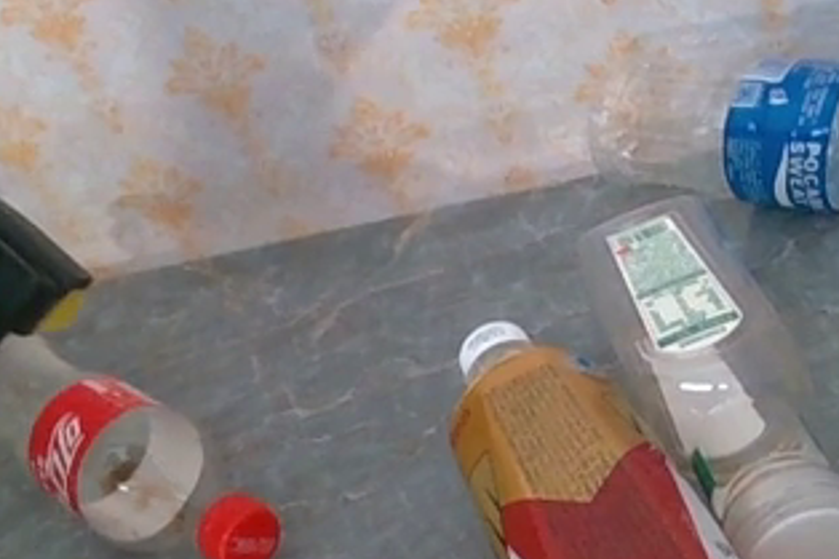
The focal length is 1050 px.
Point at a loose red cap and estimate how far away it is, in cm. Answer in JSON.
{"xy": [239, 533], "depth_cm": 39.7}
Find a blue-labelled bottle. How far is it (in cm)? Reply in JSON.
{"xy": [805, 129], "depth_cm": 42.9}
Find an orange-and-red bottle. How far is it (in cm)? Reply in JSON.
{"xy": [621, 557], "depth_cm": 29.9}
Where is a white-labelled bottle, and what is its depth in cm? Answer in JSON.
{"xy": [714, 383], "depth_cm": 35.1}
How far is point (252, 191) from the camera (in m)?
0.614
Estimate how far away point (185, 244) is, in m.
0.639
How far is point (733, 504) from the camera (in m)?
0.328
